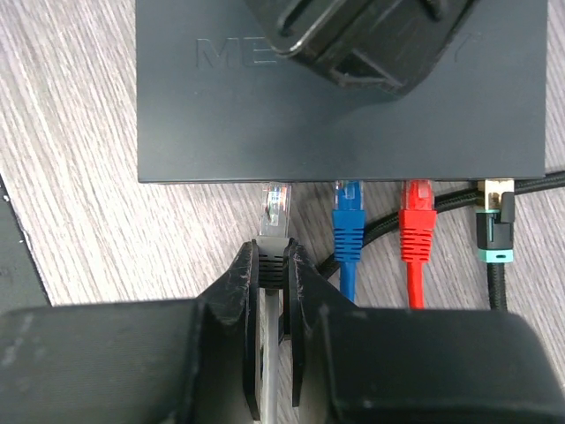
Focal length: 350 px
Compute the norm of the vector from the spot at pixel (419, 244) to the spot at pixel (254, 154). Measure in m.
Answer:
0.076
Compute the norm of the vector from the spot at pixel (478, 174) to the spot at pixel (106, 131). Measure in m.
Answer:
0.162
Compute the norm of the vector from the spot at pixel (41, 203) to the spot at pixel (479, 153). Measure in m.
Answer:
0.194
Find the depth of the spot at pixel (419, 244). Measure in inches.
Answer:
5.5
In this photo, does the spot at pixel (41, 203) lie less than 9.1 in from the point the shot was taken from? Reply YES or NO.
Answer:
YES.
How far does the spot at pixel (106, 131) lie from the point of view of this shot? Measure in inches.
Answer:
6.4
